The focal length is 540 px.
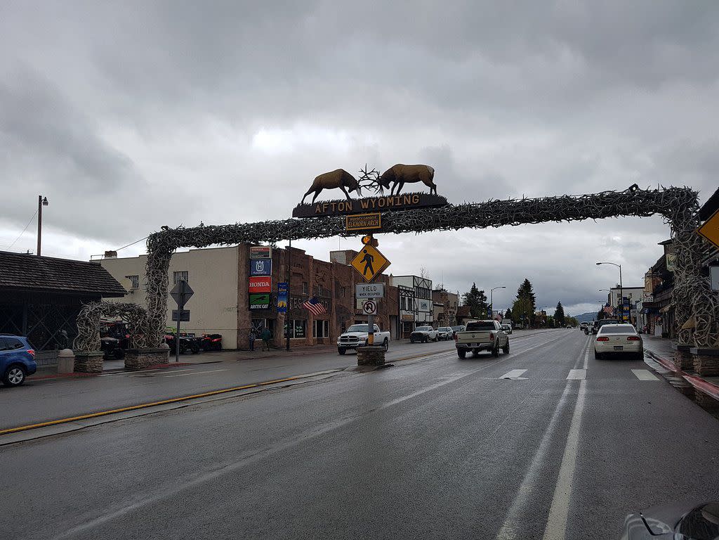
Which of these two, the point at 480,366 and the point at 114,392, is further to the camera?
the point at 480,366

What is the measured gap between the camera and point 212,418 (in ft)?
31.0

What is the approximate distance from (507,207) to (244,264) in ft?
77.8

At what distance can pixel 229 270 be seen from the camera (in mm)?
38938

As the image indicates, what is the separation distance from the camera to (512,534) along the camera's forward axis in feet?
14.0

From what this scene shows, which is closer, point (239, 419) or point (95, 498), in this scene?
point (95, 498)

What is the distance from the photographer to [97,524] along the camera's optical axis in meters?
4.57

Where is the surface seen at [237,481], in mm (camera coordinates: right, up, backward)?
(-1281, -2226, -5691)

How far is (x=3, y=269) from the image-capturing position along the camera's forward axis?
2270cm

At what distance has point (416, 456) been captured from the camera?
6.66 m

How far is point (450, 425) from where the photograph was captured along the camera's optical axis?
8.59 metres

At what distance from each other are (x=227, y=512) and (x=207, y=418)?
4.90 metres

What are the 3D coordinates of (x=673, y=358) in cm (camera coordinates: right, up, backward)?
(1360, -384, -2342)

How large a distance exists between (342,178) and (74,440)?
1626 cm

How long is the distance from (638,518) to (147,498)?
4324 millimetres

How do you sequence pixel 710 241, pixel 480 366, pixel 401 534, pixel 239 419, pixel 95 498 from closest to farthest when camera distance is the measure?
pixel 401 534
pixel 95 498
pixel 710 241
pixel 239 419
pixel 480 366

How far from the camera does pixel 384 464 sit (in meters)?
6.31

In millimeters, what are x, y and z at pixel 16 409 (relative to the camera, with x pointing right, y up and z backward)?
(-7080, -2877, -11172)

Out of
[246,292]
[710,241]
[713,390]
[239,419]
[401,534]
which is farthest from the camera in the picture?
[246,292]

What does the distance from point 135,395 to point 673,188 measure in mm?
17065

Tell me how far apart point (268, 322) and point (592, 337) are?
3566 cm

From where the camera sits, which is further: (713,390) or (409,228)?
(409,228)

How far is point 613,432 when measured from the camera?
318 inches
